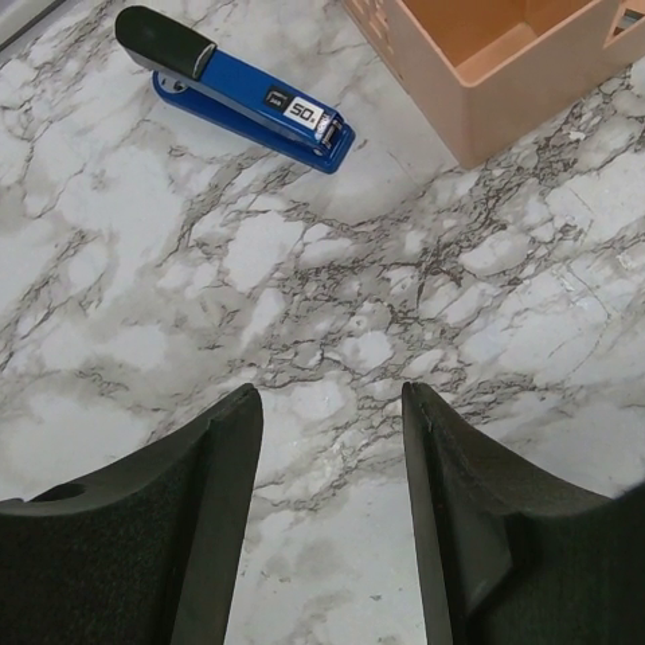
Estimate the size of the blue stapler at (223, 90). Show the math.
True size ≈ 15.1 cm
Edges: (115, 30), (343, 157)
Apparent size = √((343 - 115)² + (157 - 30)²) = 261 px
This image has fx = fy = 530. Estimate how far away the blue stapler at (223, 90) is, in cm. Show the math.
Distance = focal length · true size / apparent size = 530 · 15.1 / 261 = 30.7 cm
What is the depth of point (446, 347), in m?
0.303
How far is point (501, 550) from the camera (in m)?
0.054
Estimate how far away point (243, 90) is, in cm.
30.2
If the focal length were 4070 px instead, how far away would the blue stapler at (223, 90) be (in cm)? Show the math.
Distance = focal length · true size / apparent size = 4070 · 15.1 / 261 = 235.5 cm
